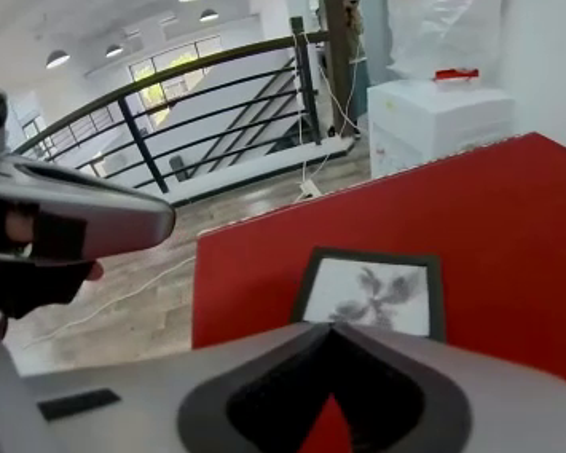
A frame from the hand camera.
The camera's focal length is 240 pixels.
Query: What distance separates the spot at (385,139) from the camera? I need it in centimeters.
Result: 59.0
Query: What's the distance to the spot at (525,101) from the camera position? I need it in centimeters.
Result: 36.3
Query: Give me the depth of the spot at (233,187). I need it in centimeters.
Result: 207.3
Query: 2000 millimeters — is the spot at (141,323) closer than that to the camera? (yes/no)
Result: Yes.
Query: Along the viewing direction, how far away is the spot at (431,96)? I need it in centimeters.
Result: 41.1
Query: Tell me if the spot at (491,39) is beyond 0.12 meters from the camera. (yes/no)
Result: Yes.
